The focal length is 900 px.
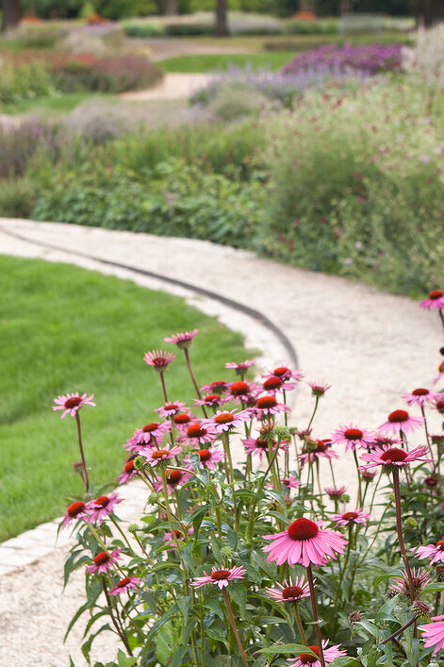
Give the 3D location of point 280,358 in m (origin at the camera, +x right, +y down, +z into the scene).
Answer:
(0.35, 0.15, 5.45)

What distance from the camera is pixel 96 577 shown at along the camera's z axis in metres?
2.20

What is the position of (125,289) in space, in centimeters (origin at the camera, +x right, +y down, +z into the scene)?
(-75, -34, 704)

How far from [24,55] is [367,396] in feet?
65.9

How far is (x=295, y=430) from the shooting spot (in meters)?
2.39

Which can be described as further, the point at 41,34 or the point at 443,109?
the point at 41,34

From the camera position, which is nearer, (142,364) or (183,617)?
(183,617)

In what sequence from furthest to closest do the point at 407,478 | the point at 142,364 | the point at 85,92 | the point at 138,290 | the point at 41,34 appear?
the point at 41,34, the point at 85,92, the point at 138,290, the point at 142,364, the point at 407,478

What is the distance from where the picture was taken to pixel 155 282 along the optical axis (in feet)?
24.1

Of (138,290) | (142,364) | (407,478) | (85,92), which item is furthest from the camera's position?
(85,92)

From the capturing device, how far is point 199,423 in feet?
7.01

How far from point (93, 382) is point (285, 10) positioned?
60046mm

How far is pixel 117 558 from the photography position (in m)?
2.21

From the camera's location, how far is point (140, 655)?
7.03ft

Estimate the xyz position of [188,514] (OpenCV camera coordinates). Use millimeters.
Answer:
(-72, 383, 1913)

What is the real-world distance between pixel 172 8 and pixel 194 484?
5450 cm

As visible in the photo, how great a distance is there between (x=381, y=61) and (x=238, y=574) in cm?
1648

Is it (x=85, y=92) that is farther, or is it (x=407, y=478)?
(x=85, y=92)

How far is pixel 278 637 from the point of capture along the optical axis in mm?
1930

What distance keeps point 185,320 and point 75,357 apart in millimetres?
841

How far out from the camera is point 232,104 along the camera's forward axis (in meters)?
13.3

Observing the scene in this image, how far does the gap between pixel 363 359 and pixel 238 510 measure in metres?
3.55

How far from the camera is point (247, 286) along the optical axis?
7.07 m
